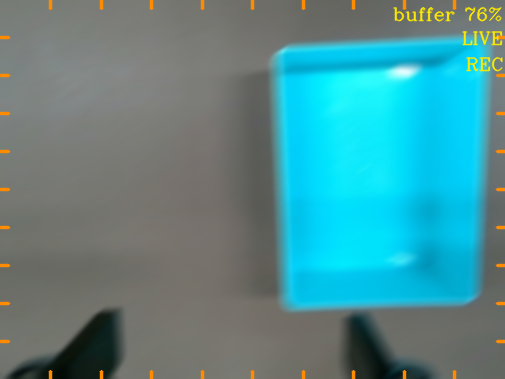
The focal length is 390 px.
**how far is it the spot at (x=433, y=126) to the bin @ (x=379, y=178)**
104 mm

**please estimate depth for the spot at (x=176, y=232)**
587 mm

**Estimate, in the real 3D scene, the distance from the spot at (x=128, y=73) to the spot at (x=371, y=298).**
454 mm

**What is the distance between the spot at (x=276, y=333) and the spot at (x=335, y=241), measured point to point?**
173 mm

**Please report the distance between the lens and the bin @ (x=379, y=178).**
555 mm

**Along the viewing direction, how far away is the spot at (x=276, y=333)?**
608 mm

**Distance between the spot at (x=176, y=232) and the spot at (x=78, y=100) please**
239 mm

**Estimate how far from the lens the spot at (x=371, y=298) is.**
504 mm

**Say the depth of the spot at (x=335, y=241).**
576 mm

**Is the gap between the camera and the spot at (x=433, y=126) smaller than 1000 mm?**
yes

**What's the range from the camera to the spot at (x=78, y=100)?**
559 mm

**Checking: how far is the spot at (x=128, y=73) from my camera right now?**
548 mm

